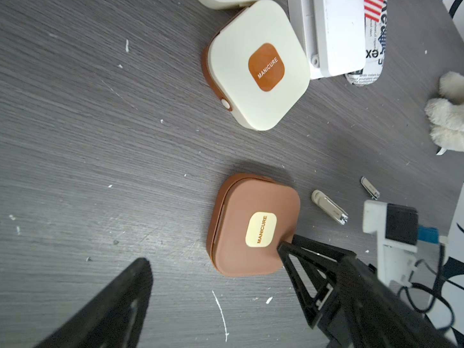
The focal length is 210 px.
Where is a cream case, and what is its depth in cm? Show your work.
Position in the image: (255, 67)
Opposite edges: (224, 26), (294, 103)
Size in pixels = sqrt((294 - 224)**2 + (103 - 26)**2) = 104 px
Real size ~ 10.7 cm
Distance from the camera = focal length * real size / size in pixels = 210 * 10.7 / 104 = 21.6 cm
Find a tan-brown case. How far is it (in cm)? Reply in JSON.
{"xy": [250, 195], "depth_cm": 24.4}
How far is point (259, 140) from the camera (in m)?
0.267
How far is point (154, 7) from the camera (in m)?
0.196
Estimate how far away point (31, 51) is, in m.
0.161
